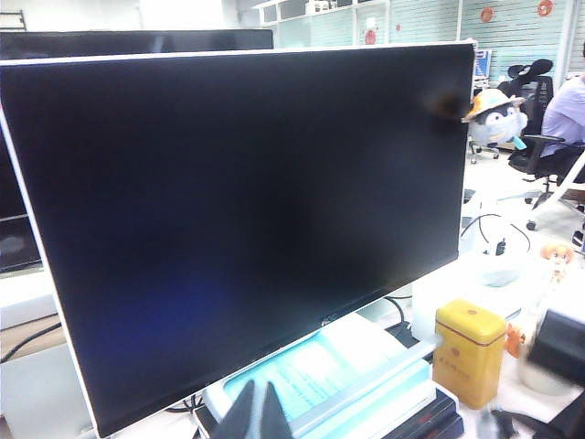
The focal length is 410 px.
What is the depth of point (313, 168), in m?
0.42
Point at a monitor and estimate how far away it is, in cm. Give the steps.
Position in the image: (224, 201)
Edge pixels: (235, 52), (247, 364)
Apparent span = sqrt((247 - 235)**2 + (364 - 52)**2) = 312 px
Actual span ~ 30.8 cm
Distance from the camera = focal length * actual span / apparent span = 410 * 30.8 / 312 = 40.5 cm
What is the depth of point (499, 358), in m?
0.58
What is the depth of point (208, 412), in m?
0.57
